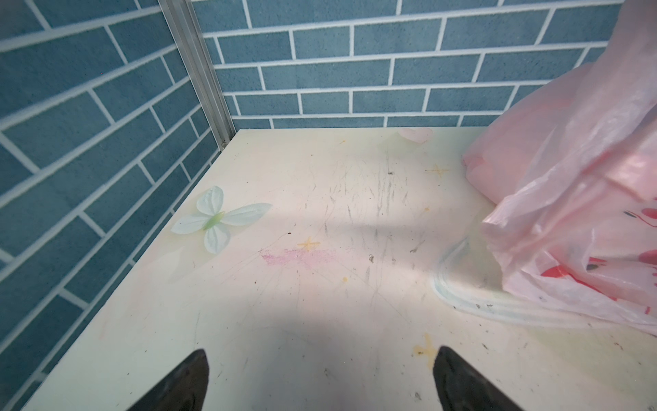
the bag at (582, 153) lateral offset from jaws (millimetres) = right: 137
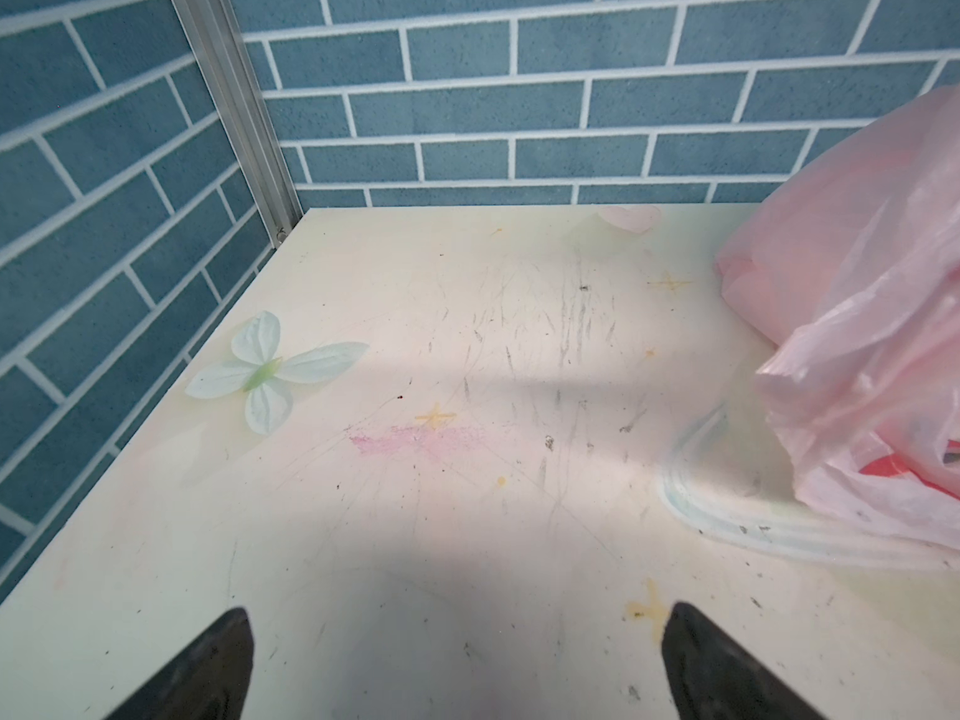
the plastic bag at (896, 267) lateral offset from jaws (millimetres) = right: 139
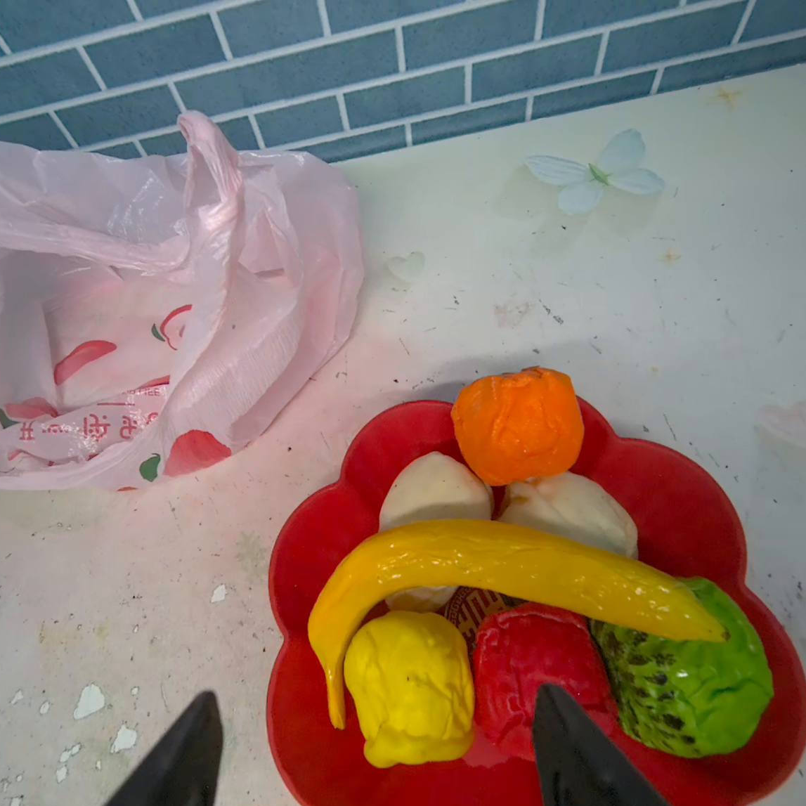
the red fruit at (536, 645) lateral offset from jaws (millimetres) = right: 79
